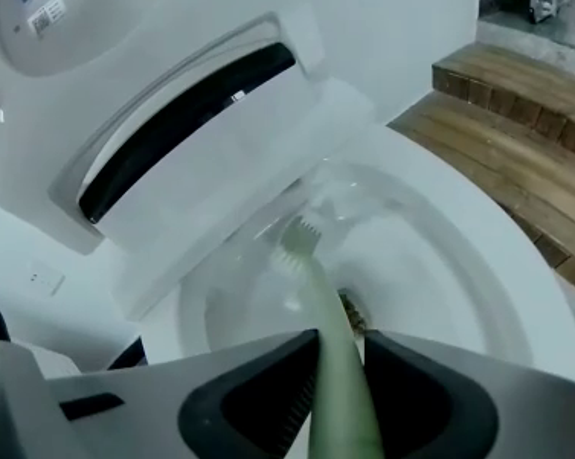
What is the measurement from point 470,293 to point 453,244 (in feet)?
0.208

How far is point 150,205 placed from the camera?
24.8cm

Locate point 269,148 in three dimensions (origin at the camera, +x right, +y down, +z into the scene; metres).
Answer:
(-0.024, -0.095, 0.268)

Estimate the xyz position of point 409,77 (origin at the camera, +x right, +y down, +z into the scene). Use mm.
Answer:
(388, -520, 614)

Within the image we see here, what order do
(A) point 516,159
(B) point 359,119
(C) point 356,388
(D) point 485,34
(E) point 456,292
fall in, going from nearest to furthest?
(C) point 356,388 → (E) point 456,292 → (B) point 359,119 → (A) point 516,159 → (D) point 485,34

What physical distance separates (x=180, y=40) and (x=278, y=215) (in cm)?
26.1

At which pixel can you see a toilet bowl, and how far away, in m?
[504,281], 0.131 m

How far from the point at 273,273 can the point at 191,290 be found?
0.460 ft

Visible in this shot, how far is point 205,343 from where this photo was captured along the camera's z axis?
0.857 ft

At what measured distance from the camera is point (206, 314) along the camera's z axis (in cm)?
29.5

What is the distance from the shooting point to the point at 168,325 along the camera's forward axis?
10.01 inches

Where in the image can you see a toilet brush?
[321, 313]

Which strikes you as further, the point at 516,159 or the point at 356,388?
the point at 516,159

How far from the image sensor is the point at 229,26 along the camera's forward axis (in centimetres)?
19.4

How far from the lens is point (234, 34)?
0.673ft

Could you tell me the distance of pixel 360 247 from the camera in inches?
14.16

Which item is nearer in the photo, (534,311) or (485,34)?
(534,311)

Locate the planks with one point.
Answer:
(562,174)

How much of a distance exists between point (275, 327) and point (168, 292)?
0.563ft

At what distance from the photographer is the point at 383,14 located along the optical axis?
436mm
